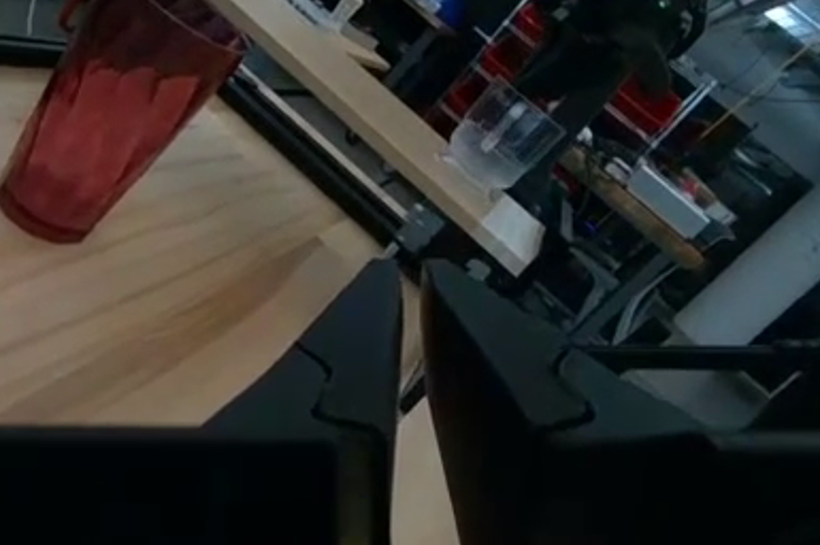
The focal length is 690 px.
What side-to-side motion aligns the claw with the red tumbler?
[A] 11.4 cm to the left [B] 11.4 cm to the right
A
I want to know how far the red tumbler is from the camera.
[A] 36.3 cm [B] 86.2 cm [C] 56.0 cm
A
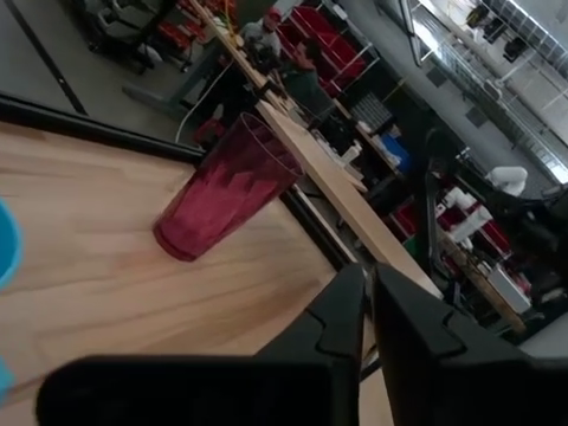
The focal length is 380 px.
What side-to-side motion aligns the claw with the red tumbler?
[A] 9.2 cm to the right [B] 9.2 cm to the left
B
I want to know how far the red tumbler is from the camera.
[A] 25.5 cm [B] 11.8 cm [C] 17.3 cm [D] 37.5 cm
D
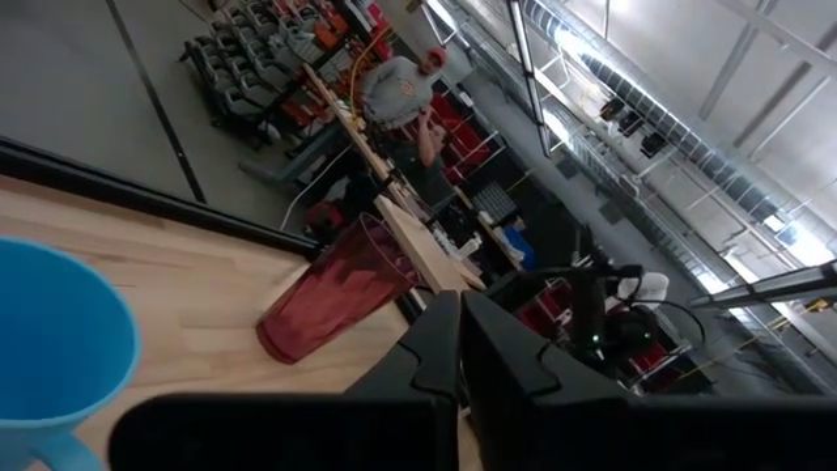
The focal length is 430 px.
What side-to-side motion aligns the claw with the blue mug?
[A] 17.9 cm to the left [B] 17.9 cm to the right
A
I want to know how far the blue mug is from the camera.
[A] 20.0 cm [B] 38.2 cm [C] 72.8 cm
A
